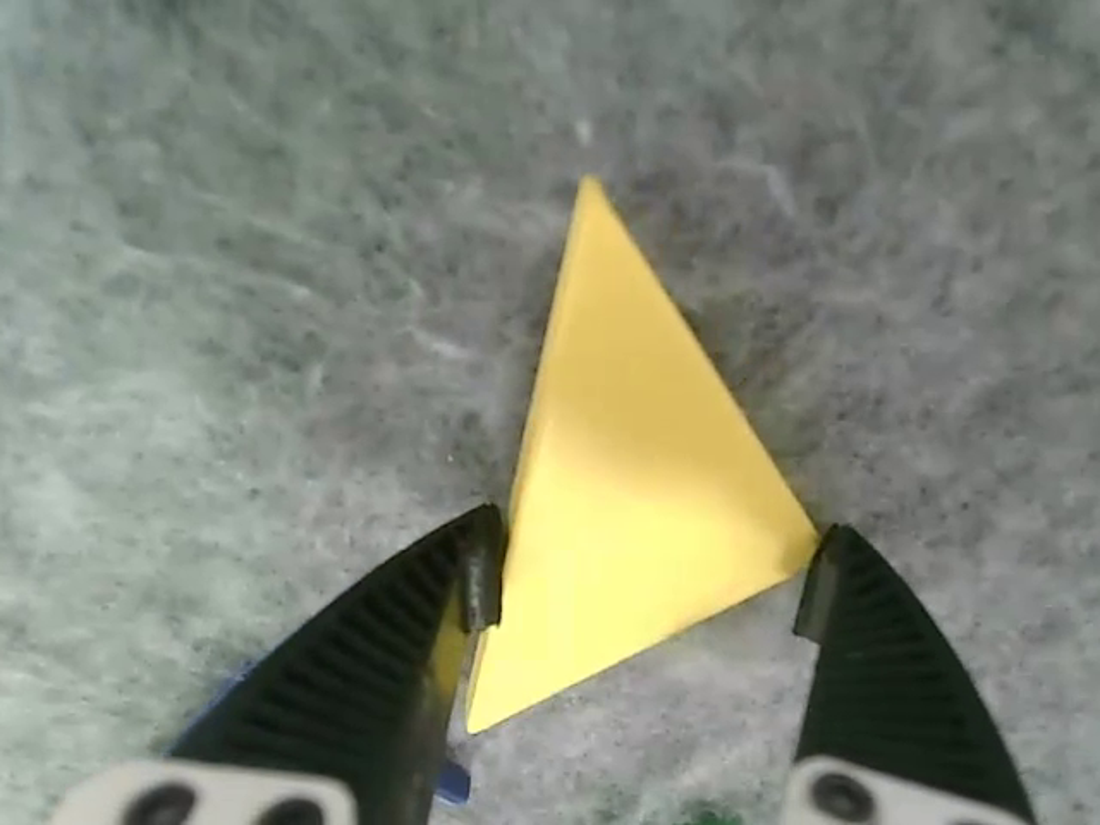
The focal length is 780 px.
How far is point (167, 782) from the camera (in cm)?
7.2
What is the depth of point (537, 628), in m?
0.122
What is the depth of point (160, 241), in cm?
10.4
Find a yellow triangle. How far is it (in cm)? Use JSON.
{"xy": [655, 514], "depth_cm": 11.3}
